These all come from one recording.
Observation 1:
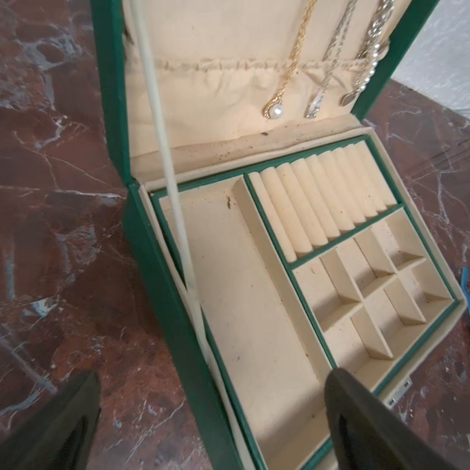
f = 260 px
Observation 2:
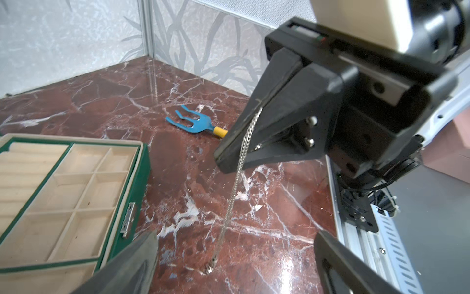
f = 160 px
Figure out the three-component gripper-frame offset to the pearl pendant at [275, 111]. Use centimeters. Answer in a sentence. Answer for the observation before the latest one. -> I'd say 4.6 cm right, 7.6 cm up and 14.2 cm forward.
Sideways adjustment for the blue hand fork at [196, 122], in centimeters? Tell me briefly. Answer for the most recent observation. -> 9.4 cm left, roughly.
